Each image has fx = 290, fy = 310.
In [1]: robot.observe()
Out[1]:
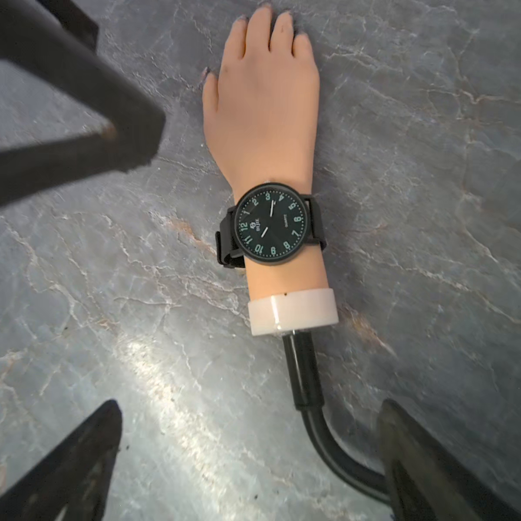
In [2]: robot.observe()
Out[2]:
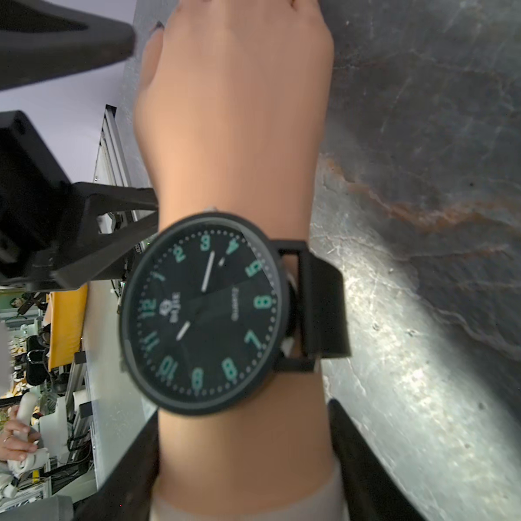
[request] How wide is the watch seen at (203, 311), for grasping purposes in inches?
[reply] 2.3 inches
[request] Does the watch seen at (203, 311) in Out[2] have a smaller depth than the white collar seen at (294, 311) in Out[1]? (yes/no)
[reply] Yes
